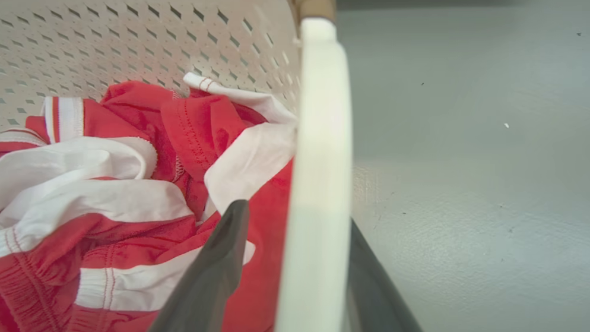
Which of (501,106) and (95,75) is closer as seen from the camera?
(501,106)

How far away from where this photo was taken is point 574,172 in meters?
0.16

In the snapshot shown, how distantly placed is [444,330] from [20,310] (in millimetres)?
241

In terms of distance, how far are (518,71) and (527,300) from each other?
135 millimetres

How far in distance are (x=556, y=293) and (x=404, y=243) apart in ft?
0.27

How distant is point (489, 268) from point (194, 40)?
231 mm

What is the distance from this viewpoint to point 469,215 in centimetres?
16.5

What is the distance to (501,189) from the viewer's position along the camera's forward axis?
0.542 ft

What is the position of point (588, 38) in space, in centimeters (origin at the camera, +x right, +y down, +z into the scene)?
(17.8, -7.8, 17.5)

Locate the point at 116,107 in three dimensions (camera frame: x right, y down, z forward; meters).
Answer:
(-0.135, -0.044, 0.225)

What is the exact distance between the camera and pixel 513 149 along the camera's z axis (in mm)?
169

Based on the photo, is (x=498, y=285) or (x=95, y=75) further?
(x=95, y=75)

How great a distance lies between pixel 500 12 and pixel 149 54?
0.24 metres

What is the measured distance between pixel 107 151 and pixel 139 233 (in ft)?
0.18

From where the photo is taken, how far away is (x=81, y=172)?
0.17 m

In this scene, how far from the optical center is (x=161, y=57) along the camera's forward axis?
219 mm

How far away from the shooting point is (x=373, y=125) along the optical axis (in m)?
0.19

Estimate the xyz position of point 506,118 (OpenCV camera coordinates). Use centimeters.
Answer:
(12.7, -2.8, 17.5)

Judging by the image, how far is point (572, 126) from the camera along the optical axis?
165 mm

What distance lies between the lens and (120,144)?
0.617 feet

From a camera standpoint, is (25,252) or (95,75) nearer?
(25,252)
